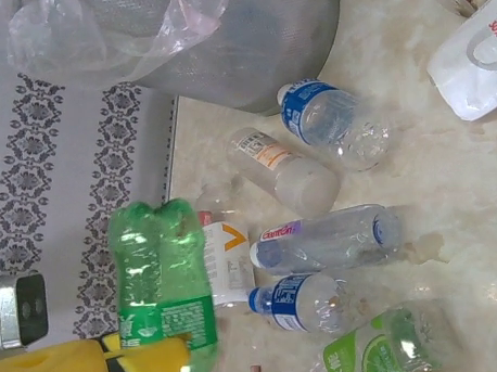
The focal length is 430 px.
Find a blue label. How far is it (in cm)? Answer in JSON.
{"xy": [296, 100], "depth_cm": 43.1}
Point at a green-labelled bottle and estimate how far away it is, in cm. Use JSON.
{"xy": [164, 290], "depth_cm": 26.3}
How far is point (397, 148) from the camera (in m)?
0.411
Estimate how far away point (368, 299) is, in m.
0.411
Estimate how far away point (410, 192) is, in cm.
39.3
